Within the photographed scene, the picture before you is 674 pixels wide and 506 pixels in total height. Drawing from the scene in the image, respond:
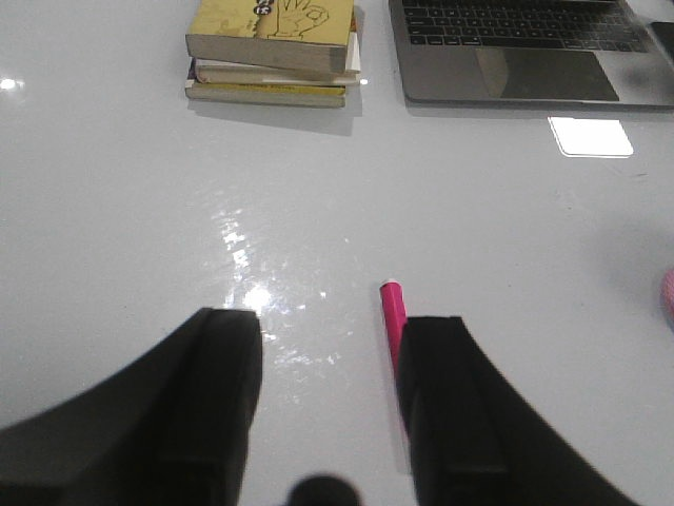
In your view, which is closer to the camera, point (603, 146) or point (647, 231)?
point (647, 231)

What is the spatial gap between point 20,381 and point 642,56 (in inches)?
26.23

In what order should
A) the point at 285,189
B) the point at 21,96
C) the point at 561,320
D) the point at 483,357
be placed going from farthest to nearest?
the point at 21,96
the point at 285,189
the point at 561,320
the point at 483,357

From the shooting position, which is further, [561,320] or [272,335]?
[561,320]

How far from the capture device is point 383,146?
482 mm

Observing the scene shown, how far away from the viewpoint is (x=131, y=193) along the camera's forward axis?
426mm

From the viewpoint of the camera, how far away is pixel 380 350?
0.36 meters

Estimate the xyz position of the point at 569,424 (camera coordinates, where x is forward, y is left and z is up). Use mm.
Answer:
(337, -150, -126)

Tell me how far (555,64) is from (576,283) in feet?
0.90

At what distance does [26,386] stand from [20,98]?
289 millimetres

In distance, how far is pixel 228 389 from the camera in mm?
90

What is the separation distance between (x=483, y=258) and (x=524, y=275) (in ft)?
0.11

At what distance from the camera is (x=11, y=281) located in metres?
0.37

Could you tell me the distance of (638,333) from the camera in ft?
1.25

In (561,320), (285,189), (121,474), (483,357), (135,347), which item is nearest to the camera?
(121,474)

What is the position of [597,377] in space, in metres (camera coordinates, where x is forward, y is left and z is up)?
(0.358, -0.178, -0.102)

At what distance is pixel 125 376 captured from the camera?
86 mm

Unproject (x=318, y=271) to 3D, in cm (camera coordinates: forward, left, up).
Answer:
(39.3, 1.5, -3.2)

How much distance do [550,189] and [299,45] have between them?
25.7cm

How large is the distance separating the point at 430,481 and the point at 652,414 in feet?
1.11

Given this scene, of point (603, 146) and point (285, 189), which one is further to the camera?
point (603, 146)

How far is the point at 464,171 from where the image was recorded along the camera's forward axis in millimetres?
469

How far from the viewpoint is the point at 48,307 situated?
36.0 cm
